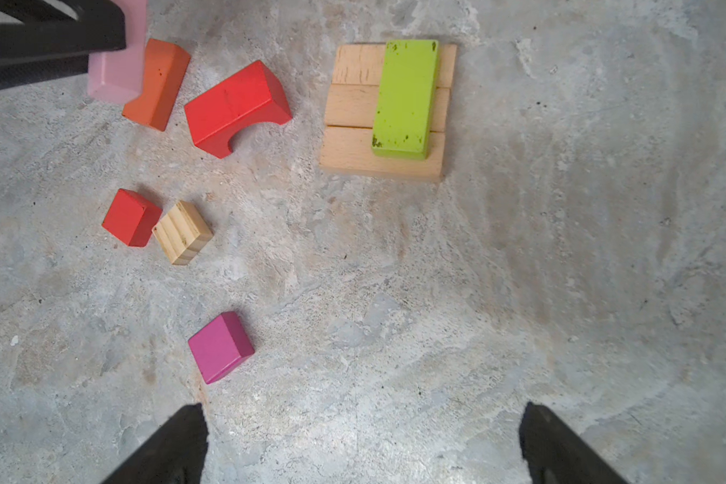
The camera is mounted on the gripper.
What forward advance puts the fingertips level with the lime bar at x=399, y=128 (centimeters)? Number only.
13.6
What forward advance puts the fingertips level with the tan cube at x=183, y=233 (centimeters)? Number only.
15.6
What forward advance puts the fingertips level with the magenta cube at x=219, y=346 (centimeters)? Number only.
10.9
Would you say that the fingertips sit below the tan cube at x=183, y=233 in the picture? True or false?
True.
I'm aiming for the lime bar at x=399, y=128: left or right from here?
right
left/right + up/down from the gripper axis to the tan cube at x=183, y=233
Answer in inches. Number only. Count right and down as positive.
[-4.6, 1.2]
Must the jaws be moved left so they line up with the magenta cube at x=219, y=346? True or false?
True.
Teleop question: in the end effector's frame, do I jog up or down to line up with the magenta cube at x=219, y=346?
down
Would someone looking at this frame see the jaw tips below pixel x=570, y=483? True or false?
False.
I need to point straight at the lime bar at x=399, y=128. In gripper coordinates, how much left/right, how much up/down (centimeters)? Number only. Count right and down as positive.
[2.3, -4.0]
